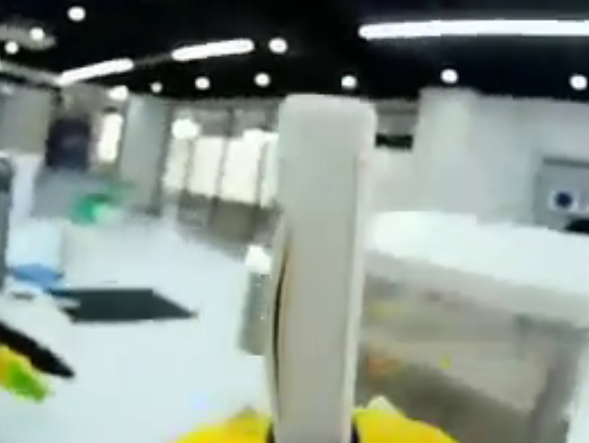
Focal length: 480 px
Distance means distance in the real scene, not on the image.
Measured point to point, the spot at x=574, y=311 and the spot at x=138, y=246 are 1.41 meters apart.
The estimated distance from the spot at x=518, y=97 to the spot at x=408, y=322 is 5.56 meters.
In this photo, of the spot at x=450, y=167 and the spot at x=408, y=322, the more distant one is the spot at x=450, y=167.
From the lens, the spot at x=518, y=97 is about 5.06 meters away.
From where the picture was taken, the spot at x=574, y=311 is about 0.28 meters away.
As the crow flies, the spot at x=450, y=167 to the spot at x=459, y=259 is 5.52 meters.
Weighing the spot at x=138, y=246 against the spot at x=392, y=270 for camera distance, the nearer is the spot at x=392, y=270.
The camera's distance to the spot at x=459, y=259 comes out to 0.36 meters.
